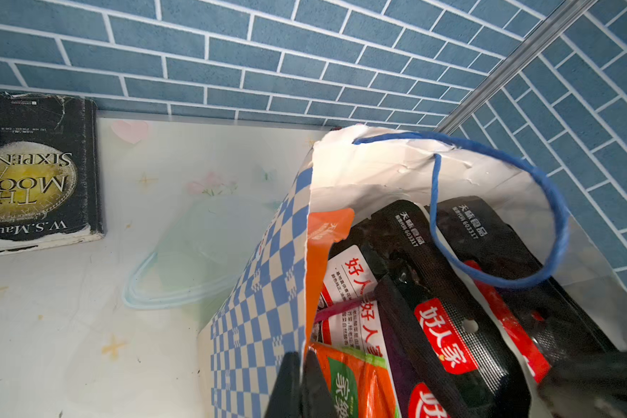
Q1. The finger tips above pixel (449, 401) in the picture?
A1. yes

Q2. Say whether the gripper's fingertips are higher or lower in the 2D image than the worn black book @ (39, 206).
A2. lower

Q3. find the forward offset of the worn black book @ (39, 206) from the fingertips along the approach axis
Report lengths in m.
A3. 0.201 m

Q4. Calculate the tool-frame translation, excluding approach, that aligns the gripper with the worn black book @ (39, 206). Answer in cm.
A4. 31.2 cm left and 2.9 cm down

